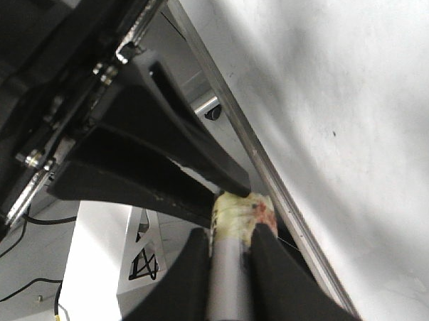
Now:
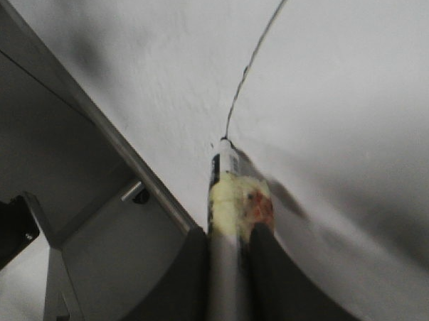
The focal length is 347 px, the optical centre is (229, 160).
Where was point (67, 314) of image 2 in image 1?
[148, 224]
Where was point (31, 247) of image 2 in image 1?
hidden
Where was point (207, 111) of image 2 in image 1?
[340, 100]
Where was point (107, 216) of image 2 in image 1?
hidden
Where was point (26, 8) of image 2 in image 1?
out of view
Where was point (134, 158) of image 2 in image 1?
[235, 112]
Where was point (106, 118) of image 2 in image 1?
[210, 60]
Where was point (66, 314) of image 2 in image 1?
[147, 223]
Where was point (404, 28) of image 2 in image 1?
out of view
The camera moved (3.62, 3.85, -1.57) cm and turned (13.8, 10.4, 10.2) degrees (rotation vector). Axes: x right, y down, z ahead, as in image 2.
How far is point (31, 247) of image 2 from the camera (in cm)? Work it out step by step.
Match in image 1: hidden, so can't triangulate
Depth by eye ≈ 46.1 cm
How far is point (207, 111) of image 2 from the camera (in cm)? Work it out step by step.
Match in image 1: (340, 100)
Lens distortion: small
Corrected for the turn = (340, 100) rotated by (-13.8, -10.4, -10.2) degrees = (268, 172)
Shift in x = 268 - 207 = 61 px
Pixels from centre = 268 - 229 = 39 px
Depth = (focal length × move right - pixels from centre × move ahead) / shift = (347 × 3.62 - 39 × (-1.57)) / 61 = (1256.14 - (-61.23)) / 61 = 1317.37 / 61 = 21.6 cm
